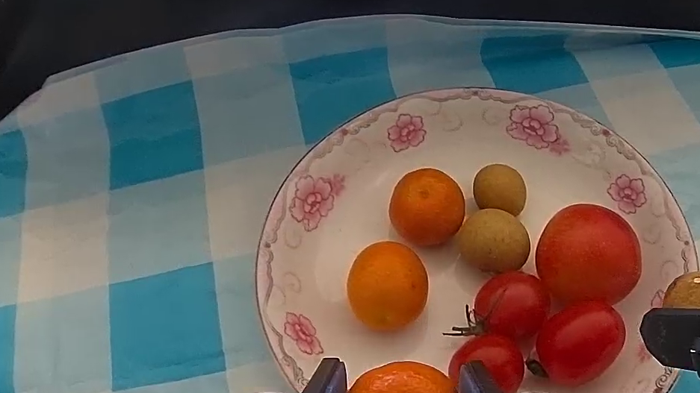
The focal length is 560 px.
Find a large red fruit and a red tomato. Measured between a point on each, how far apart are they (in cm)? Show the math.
Large red fruit: at (586, 254), depth ≈ 21.1 cm
Red tomato: at (577, 345), depth ≈ 20.2 cm
Difference across the image ≈ 3.5 cm
Depth difference = 21.1 − 20.2 = 0.9 cm
Straight-line distance = √(difference across the image² + depth difference²) = √(3.5² + 0.9²) = 3.6 cm
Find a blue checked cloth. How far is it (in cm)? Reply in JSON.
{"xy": [95, 284], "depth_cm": 25.0}
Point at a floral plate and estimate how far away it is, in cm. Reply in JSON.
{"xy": [328, 210], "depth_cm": 25.5}
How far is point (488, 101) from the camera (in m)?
0.271
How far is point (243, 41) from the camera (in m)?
0.281
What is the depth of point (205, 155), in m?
0.291
